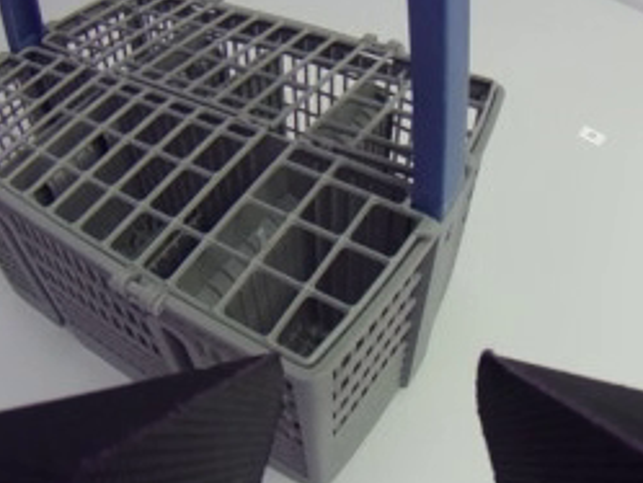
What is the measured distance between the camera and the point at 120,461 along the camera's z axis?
6.2cm

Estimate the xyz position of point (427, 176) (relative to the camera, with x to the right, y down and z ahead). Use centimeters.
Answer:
(3.1, -1.9, 16.8)

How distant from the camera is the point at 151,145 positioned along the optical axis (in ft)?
0.660

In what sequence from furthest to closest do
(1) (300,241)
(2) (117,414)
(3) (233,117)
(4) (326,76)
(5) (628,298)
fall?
(5) (628,298) → (4) (326,76) → (3) (233,117) → (1) (300,241) → (2) (117,414)

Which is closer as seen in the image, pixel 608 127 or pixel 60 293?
pixel 60 293

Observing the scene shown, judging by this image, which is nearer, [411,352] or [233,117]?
[233,117]

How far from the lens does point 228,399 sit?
9.5cm

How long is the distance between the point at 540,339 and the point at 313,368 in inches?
6.68

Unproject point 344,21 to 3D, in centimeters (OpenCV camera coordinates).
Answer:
(1.8, -19.4, 49.4)

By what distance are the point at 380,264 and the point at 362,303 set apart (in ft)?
0.049

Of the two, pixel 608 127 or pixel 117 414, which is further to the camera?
pixel 608 127

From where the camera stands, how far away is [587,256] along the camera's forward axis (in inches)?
12.37

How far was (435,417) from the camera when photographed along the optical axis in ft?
0.841

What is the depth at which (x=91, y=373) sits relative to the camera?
0.901ft

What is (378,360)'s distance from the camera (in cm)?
20.1

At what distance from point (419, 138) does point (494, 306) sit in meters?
0.162

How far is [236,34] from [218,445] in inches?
8.09

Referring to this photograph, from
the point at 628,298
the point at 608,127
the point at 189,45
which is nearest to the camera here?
the point at 189,45

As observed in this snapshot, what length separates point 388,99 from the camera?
216 millimetres

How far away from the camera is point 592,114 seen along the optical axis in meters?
0.404

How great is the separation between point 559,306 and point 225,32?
21.8cm

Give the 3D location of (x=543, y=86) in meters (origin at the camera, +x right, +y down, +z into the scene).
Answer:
(0.173, -0.122, 0.427)

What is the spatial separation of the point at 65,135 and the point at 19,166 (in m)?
0.022
